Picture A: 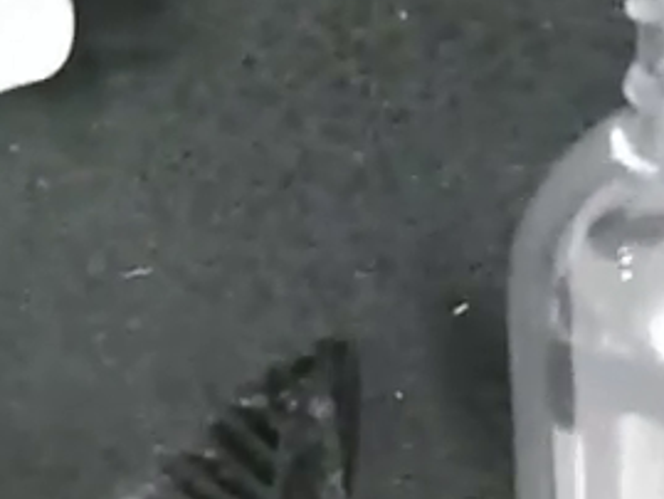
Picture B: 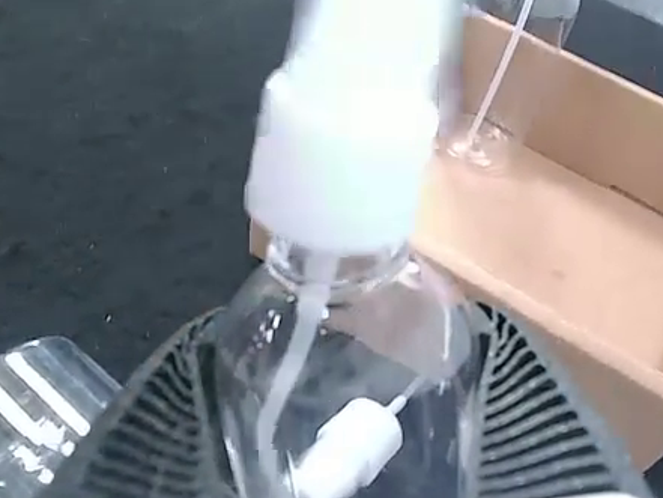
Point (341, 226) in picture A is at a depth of 5.1 in.
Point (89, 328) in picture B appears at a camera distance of 9.3 in.
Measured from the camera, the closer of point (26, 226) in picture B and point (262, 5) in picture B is point (26, 226) in picture B.
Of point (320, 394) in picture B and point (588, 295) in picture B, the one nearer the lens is point (320, 394) in picture B.
